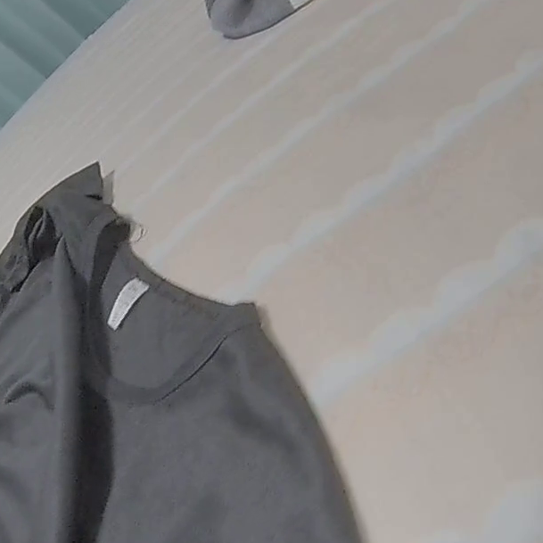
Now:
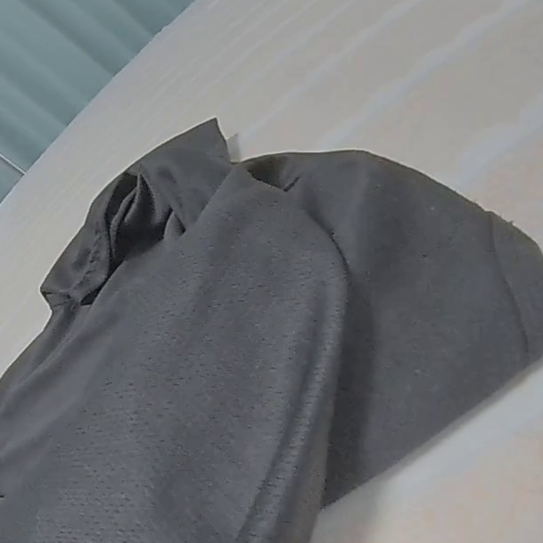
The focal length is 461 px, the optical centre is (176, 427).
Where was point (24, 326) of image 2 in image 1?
out of view
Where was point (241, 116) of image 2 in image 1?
[118, 155]
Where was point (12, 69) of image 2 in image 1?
out of view
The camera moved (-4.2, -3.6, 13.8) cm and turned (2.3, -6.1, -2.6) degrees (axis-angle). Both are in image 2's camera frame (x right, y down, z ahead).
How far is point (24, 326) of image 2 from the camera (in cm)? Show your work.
Same point in image 1: out of view, so can't triangulate
Depth by eye ≈ 36.4 cm
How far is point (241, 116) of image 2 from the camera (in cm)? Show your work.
Same point in image 1: (118, 155)
Lens distortion: too large to triangulate
Depth by eye ≈ 26.1 cm
